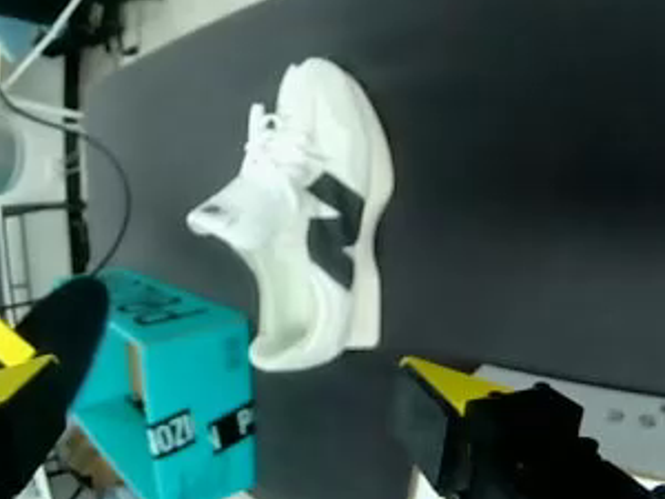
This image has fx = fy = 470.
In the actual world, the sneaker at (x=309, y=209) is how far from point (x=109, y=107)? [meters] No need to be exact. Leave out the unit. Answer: 0.65
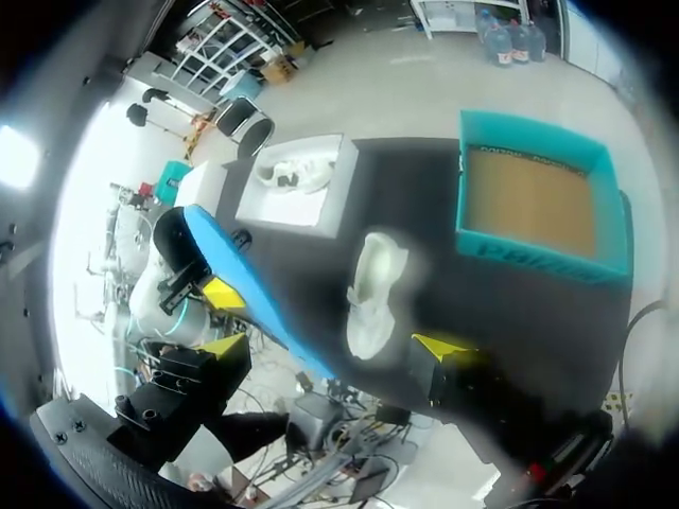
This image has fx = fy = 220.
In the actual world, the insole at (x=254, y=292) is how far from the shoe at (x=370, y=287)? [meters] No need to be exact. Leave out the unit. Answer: 0.34
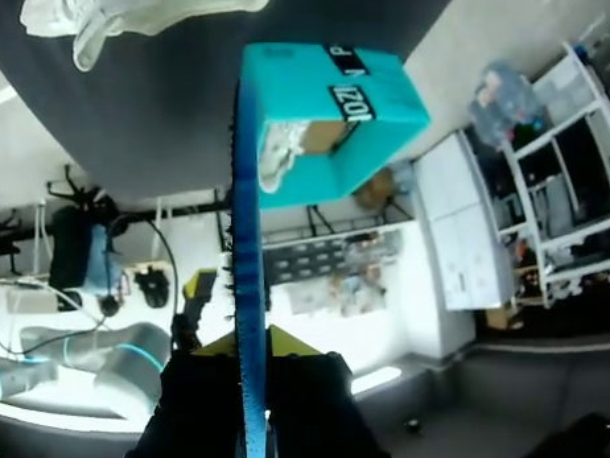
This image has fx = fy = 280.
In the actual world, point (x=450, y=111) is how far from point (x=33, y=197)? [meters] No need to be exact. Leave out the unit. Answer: 3.97
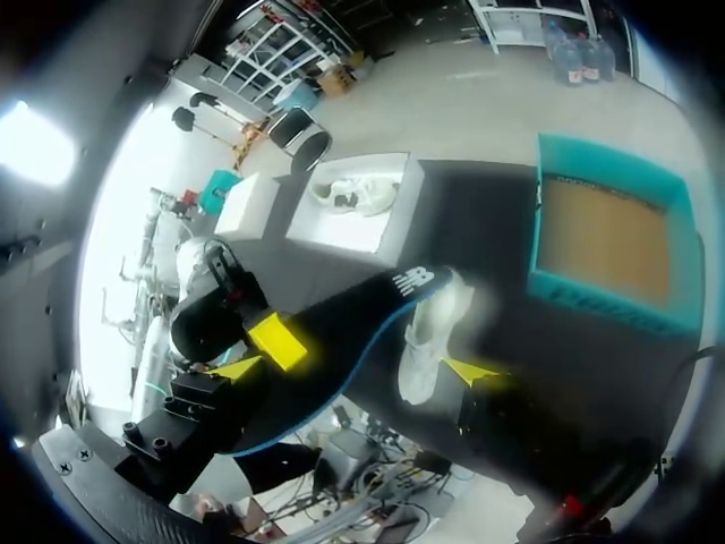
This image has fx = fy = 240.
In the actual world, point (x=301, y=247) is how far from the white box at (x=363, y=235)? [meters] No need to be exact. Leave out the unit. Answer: 0.28
